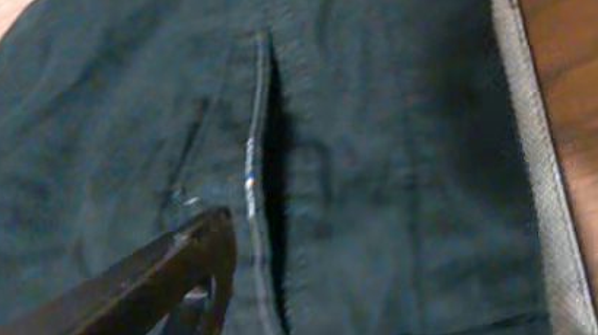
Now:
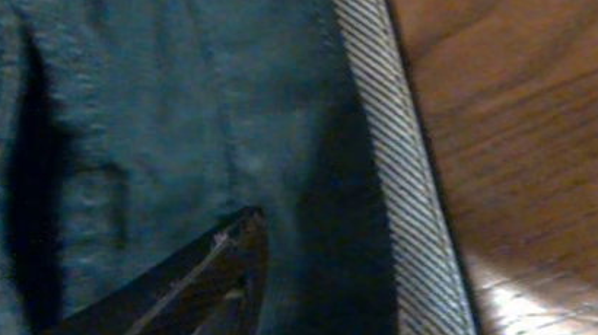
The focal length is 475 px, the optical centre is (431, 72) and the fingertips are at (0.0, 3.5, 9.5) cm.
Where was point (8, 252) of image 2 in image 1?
[261, 190]
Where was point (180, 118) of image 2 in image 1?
[373, 114]
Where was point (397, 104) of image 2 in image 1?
[535, 113]
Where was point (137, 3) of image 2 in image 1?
[350, 30]
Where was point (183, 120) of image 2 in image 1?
[375, 115]
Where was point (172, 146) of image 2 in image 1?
[367, 133]
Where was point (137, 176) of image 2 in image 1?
[339, 153]
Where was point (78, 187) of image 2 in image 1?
[298, 156]
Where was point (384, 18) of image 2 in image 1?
[526, 51]
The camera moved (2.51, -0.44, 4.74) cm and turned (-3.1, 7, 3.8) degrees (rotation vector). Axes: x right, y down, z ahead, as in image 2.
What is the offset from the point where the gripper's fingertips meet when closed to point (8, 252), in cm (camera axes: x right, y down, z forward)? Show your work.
Match in image 1: (261, 190)
Lens distortion: small
Without the rotation = (261, 190) rotated by (3.1, -7, -3.8) degrees = (203, 182)
Shift in x = 203 − 8 = 195 px
Pixels from centre = 203 − 431 = -228 px
Depth = (focal length × move right − pixels from centre × move ahead) / shift = (475 × 2.51 − (-228) × 4.74) / 195 = (1192.25 − (-1080.72)) / 195 = 2272.97 / 195 = 11.7 cm
Right of the camera ≈ -10.6 cm
Down from the camera ≈ 4.5 cm
From the fingertips = (right, down, depth) − fingertips = (-10.6, 4.5, 11.7) − (0.0, 3.5, 9.5) = (-10.6, 1.0, 2.2) cm
Between the fingers? no
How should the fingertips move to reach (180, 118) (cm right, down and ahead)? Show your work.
Match in image 1: (373, 114)
Lens distortion: small
Without the rotation = (373, 114) rotated by (3.1, -7, -3.8) degrees = (315, 95)
Shift in x = 315 − 180 = 135 px
Pixels from centre = 315 − 431 = -116 px
Depth = (focal length × move right − pixels from centre × move ahead) / shift = (475 × 2.51 − (-116) × 4.74) / 135 = (1192.25 − (-549.84)) / 135 = 1742.09 / 135 = 12.9 cm
Right of the camera = (x − centre x) × depth / focal length = (180 − 431) × 12.9 / 475 = -6.8 cm
Down from the camera = (y − centre y) × depth / focal length = (118 − 72) × 12.9 / 475 = 1.2 cm
From the fingertips = (right, down, depth) − fingertips = (-6.8, 1.2, 12.9) − (0.0, 3.5, 9.5) = (-6.8, -2.3, 3.4) cm
Between the fingers? no
